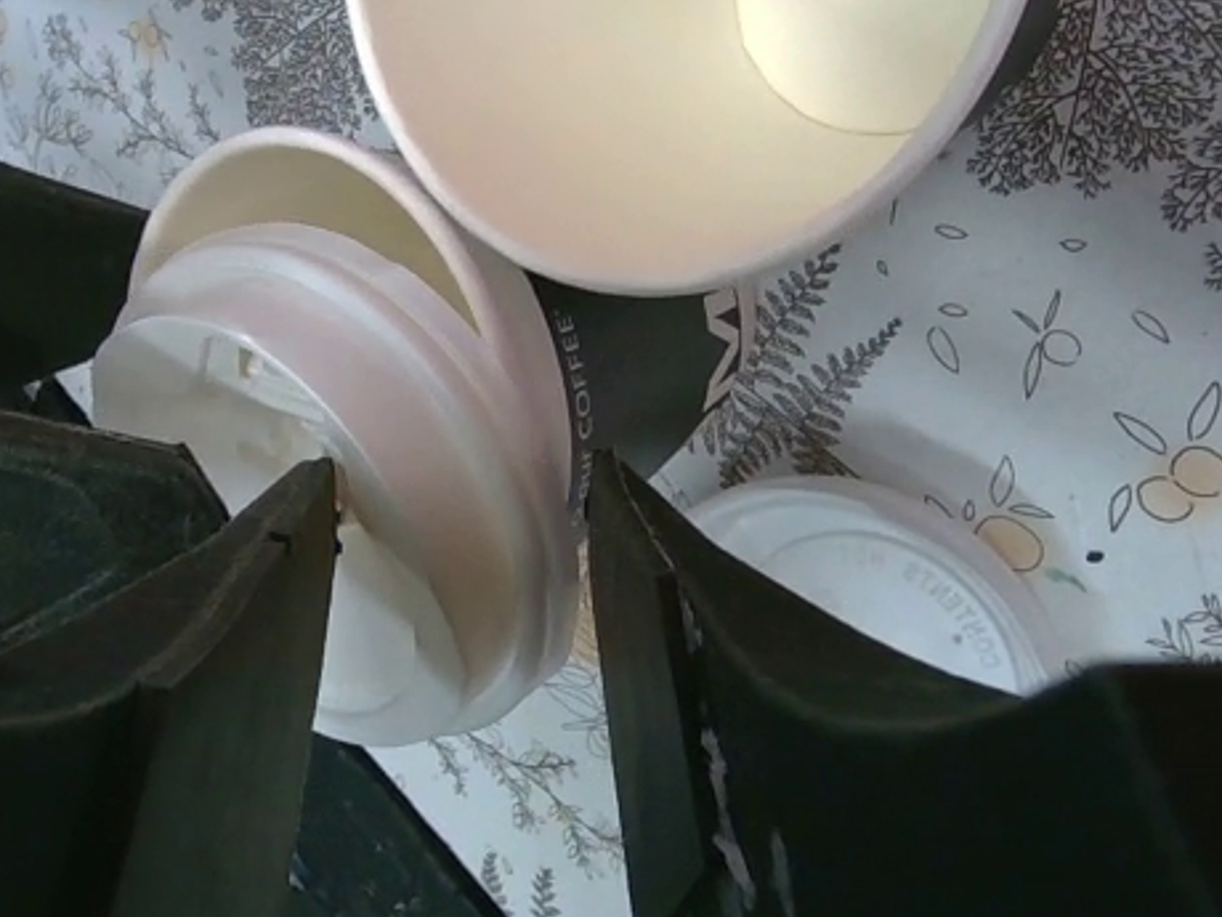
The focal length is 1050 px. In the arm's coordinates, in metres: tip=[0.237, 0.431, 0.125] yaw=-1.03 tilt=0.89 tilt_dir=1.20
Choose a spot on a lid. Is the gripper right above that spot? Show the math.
Lid: pixel (856, 548)
Going straight down, the gripper lands at: (461, 483)
Offset right in the image ~ 0.026 m
Offset up in the image ~ -0.039 m
Image right, in the arm's axes = (cos(yaw), sin(yaw)) = (cos(-1.03), sin(-1.03)) = (0.515, -0.857)
Image up, in the arm's axes = (-sin(yaw), cos(yaw)) = (0.857, 0.515)
Move = offset right * image right + offset up * image up = 0.026 * (0.515, -0.857) + (-0.039) * (0.857, 0.515) = (-0.020, -0.042) m
Goal = tip + move = (0.237, 0.431) + (-0.020, -0.042) = (0.217, 0.389) m
Distance to move = sqrt((-0.020)**2 + (-0.042)**2) = 0.047 m
Lined up (within 0.02 m)? 0.047 >= 0.02, so no
